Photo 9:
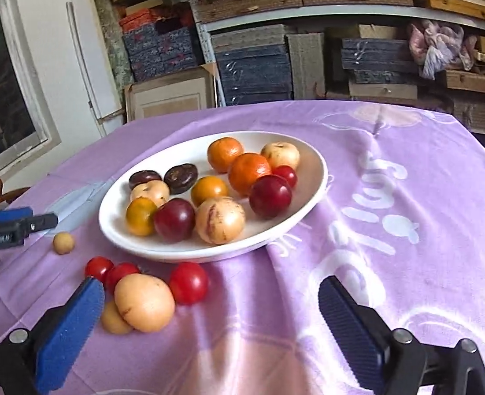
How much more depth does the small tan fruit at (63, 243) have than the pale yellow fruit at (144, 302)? 4.0 inches
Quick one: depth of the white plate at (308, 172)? 11.4 inches
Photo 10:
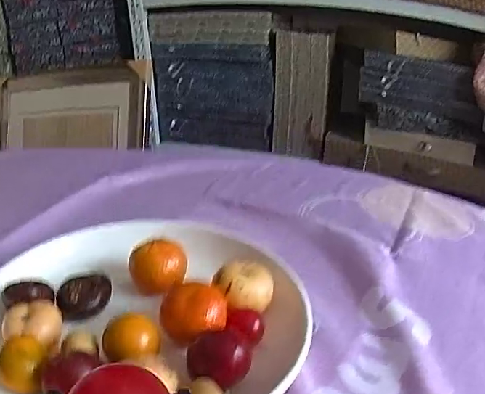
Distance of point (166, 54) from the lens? 55.7 inches
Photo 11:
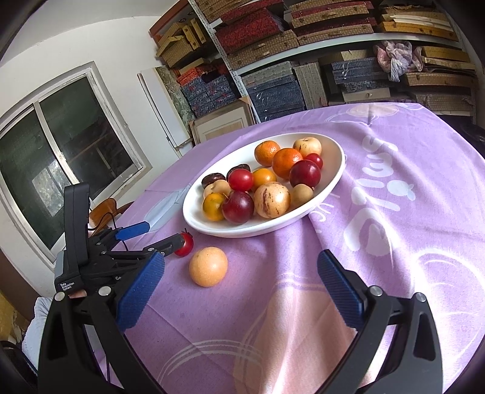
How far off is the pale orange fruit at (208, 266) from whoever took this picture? 6.9 inches
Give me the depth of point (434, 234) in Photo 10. 19.6 inches
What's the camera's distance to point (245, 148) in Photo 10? 58.2 inches
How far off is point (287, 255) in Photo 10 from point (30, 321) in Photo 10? 9.9 inches
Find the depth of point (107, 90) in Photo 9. 58.1 inches
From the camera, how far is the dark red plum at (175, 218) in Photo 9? 9.1 inches
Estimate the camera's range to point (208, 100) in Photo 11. 59.4 inches
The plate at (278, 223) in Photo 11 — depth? 6.6 inches
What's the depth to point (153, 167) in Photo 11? 56.4 inches
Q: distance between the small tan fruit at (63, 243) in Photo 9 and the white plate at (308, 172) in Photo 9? 11.5 inches
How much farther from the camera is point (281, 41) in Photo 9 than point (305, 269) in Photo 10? 30.2 inches
